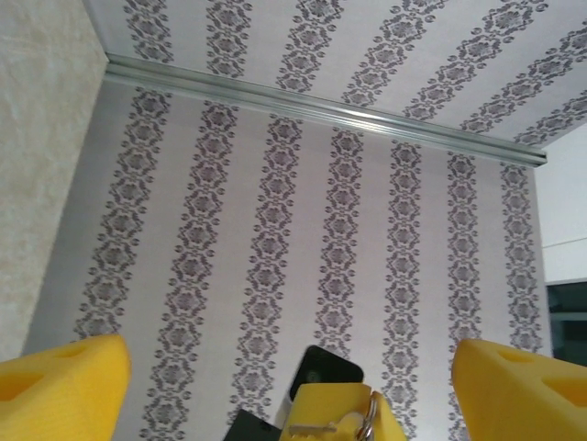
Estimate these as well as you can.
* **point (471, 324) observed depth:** 71.5 centimetres
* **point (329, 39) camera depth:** 59.1 centimetres
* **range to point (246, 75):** 70.0 centimetres
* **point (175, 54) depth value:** 66.1 centimetres
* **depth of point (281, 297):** 65.8 centimetres
